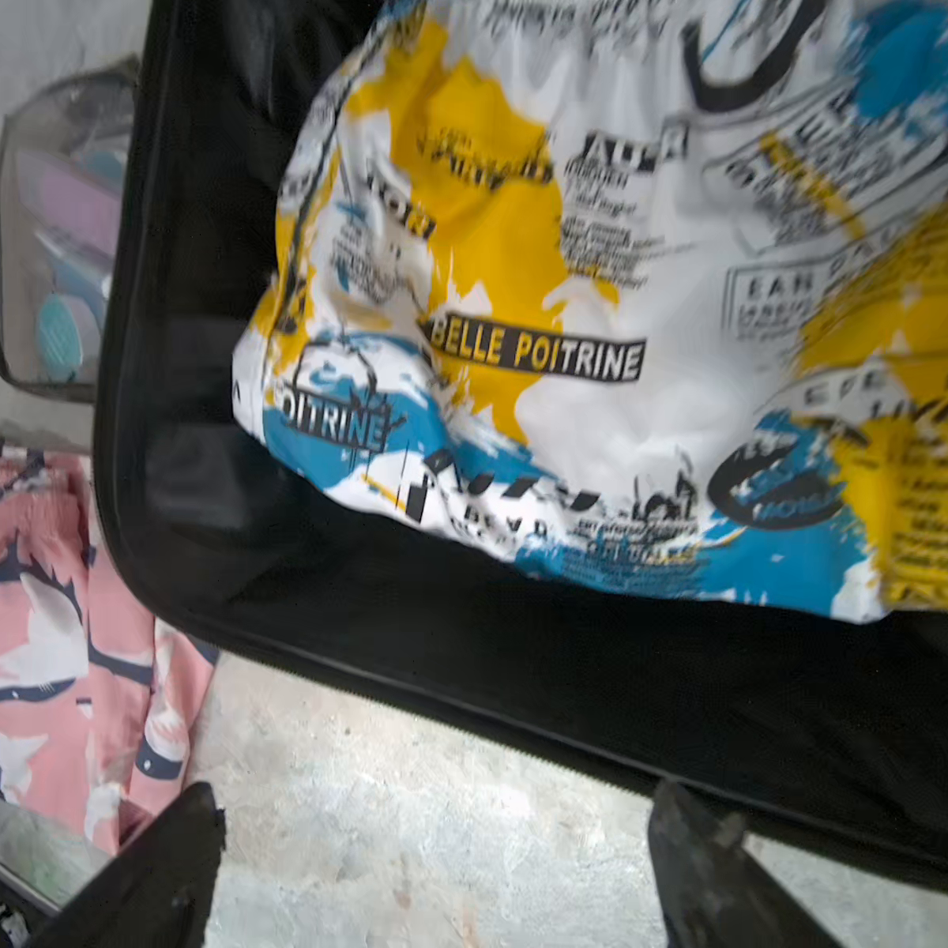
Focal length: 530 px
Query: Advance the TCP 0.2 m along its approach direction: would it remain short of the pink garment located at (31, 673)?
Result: yes
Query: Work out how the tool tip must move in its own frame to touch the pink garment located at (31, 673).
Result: Move the gripper 29.6 cm to the left, 20.1 cm down and 25.2 cm forward.
